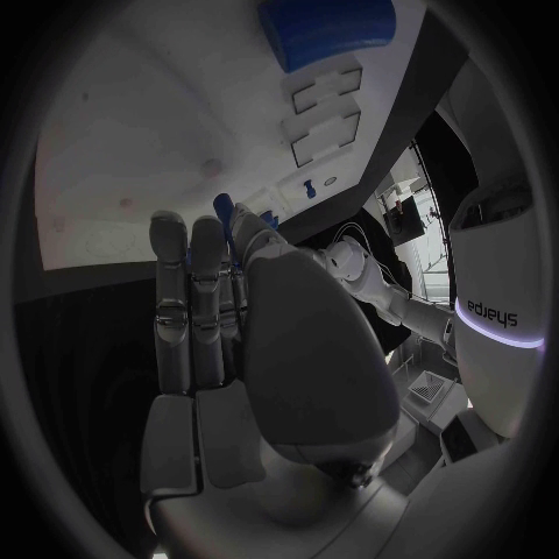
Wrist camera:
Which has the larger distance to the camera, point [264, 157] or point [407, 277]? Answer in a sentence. It would be point [407, 277].
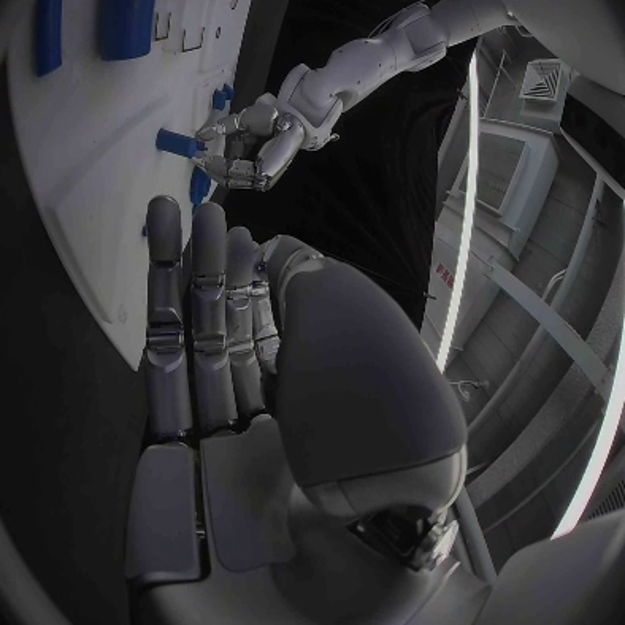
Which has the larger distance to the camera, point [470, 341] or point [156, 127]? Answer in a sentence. It would be point [470, 341].
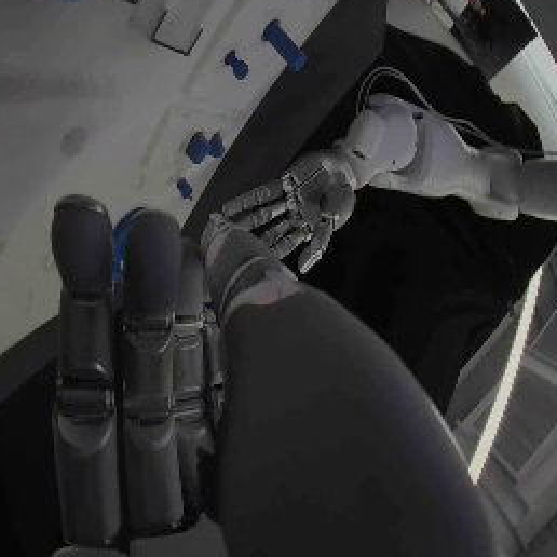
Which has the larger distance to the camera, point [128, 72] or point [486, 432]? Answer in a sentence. It would be point [486, 432].
